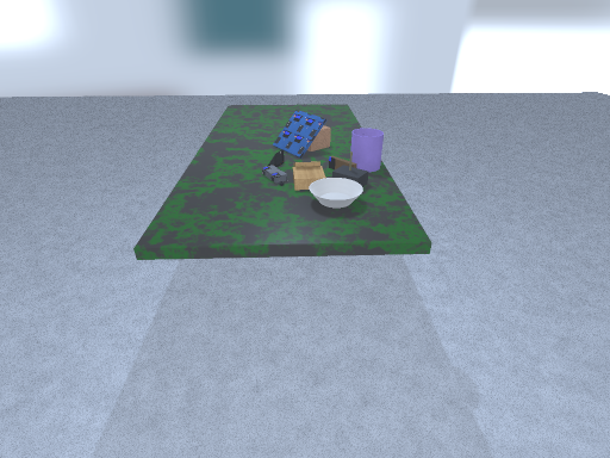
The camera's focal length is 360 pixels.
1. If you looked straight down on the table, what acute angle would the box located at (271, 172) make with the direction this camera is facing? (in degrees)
33
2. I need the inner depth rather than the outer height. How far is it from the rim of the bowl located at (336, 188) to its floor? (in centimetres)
3.0
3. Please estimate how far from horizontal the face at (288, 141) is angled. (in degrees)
45
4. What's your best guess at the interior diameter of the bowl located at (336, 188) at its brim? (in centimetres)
12.2
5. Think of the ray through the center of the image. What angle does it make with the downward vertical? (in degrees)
59
